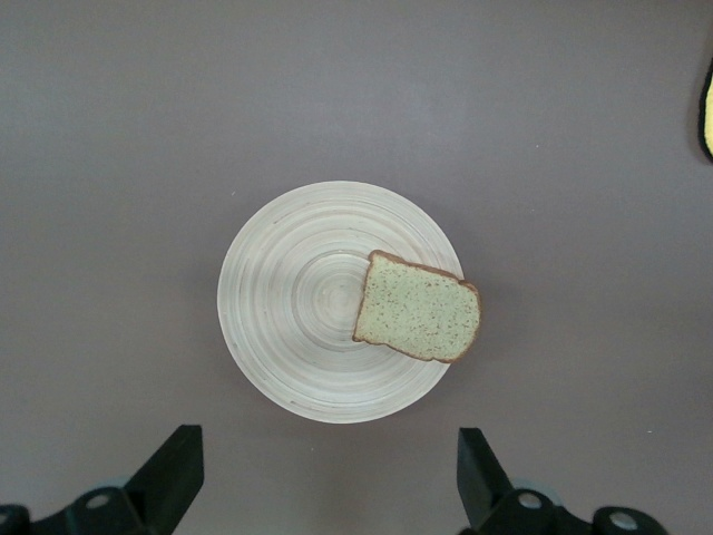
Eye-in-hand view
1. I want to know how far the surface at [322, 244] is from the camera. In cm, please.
Around 53 cm
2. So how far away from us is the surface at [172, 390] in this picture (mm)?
Around 583 mm
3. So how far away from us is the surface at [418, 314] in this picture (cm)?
Around 51 cm
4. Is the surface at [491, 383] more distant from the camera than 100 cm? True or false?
False
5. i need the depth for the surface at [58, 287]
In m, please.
Around 0.56 m
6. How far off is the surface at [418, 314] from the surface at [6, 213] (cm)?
Around 53 cm
